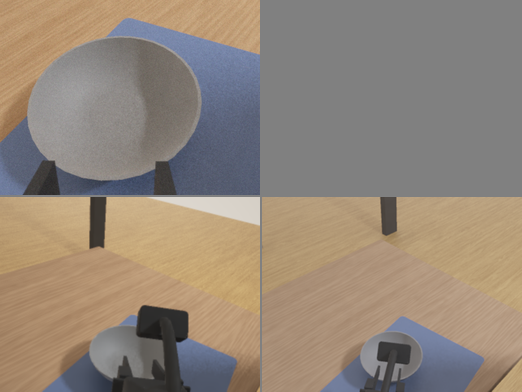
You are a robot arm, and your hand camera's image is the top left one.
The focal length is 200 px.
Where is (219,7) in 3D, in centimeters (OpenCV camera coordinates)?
(16.0, -16.0, 35.4)

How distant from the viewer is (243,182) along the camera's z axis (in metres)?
0.191

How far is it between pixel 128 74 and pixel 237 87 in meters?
0.136

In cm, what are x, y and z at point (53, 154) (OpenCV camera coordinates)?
(-6.4, 4.7, 17.0)

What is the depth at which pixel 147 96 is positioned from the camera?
0.246 m

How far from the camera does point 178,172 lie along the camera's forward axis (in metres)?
0.199

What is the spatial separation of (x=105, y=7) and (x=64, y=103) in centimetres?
23.4

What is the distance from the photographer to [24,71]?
0.291m

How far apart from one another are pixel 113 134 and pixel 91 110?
41 millimetres

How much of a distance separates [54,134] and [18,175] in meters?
0.057

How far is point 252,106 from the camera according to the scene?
0.236 m

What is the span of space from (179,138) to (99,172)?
7.2cm

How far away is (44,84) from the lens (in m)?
0.214

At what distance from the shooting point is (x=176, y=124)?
20.0 centimetres

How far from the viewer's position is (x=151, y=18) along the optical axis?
34.8 centimetres

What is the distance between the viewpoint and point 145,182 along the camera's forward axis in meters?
0.195

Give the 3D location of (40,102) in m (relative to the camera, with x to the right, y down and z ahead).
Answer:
(-0.092, 0.005, 0.206)

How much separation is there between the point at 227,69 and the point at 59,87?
0.216 metres
